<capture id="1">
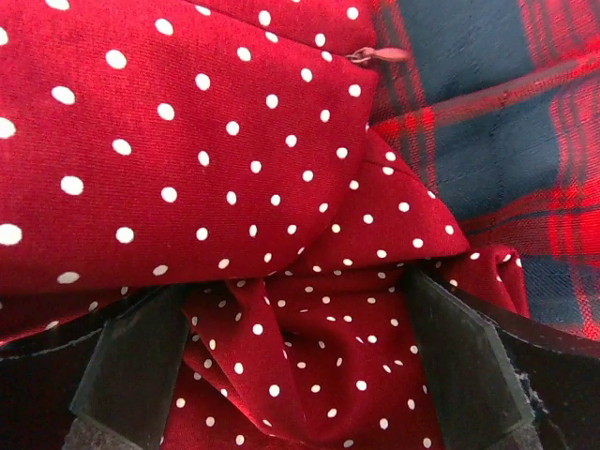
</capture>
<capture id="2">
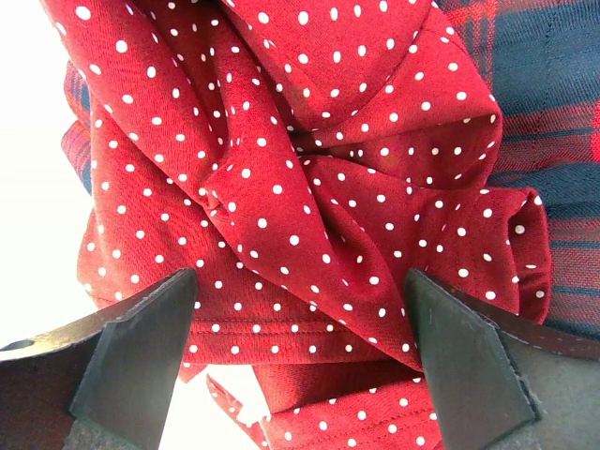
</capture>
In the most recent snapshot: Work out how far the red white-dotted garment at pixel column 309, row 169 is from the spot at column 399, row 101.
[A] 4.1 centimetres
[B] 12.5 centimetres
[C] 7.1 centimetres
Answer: A
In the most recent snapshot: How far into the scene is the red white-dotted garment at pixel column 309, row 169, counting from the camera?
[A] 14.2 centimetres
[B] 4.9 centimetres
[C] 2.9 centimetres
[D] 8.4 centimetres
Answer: A
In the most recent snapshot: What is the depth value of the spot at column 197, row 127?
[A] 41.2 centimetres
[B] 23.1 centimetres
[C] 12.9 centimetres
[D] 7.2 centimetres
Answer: C
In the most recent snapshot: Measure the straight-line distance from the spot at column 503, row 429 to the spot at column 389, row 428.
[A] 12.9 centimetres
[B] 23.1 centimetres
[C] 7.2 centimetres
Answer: C
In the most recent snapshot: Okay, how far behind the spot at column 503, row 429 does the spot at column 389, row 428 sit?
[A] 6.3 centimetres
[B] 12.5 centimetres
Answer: A
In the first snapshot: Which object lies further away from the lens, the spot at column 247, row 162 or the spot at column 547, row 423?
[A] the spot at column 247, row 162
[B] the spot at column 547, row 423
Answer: A
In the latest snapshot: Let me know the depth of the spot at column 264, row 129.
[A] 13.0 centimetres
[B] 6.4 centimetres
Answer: A
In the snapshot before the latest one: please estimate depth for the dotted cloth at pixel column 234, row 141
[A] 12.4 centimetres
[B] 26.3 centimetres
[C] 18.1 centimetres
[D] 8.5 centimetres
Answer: D
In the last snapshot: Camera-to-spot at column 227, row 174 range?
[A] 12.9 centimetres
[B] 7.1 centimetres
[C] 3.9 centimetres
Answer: A
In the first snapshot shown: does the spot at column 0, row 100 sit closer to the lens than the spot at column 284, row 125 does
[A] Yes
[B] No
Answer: A
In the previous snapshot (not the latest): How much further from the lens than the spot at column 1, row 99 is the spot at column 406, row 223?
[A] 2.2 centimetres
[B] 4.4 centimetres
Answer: B
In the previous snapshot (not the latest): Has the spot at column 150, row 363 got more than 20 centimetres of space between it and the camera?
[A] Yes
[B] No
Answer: B
